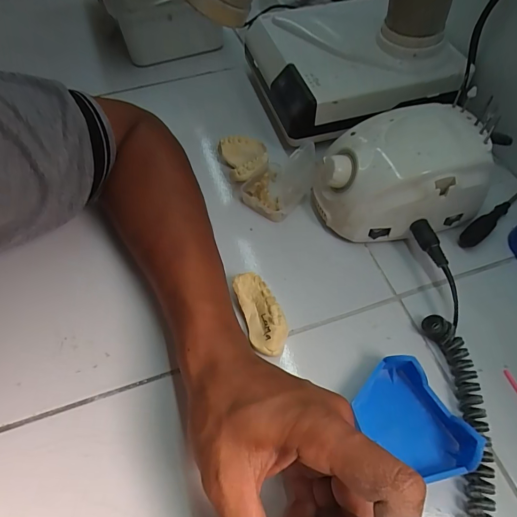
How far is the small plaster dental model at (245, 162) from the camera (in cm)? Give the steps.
Endpoints: (219, 156), (267, 156)
True size ~ 5.2 cm
Size in the image = 267 - 219 = 48 px
Focal length ~ 350 px
Distance = focal length * true size / size in the image = 350 * 5.2 / 48 = 37.9 cm
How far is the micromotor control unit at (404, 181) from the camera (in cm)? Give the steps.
Endpoints: (312, 191), (493, 155)
True size ~ 17.2 cm
Size in the image = sqrt((493 - 312)**2 + (191 - 155)**2) = 185 px
Distance = focal length * true size / size in the image = 350 * 17.2 / 185 = 32.5 cm
